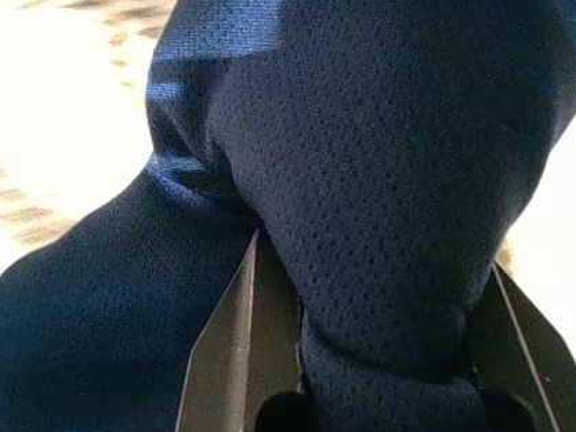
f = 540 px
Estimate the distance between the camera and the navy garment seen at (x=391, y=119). The camera sees the navy garment seen at (x=391, y=119) at a depth of 8.0cm.
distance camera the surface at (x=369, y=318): The camera is separated from the surface at (x=369, y=318) by 7.7cm.
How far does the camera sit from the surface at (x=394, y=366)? Looking through the camera, the surface at (x=394, y=366) is about 7.6cm away.
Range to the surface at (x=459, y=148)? In this image, the depth of the surface at (x=459, y=148) is roughly 8.1cm.
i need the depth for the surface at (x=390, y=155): Relative to the camera, the surface at (x=390, y=155) sits at a depth of 8.0cm.
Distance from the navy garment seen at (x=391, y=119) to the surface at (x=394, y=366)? Straight-line distance, the surface at (x=394, y=366) to the navy garment seen at (x=391, y=119): 3.6cm.
